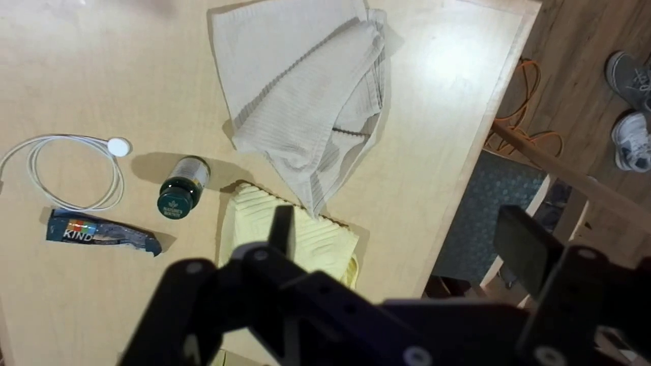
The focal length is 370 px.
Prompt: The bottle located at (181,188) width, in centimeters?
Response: 4.7 cm

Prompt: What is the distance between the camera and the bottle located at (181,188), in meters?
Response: 0.468 m

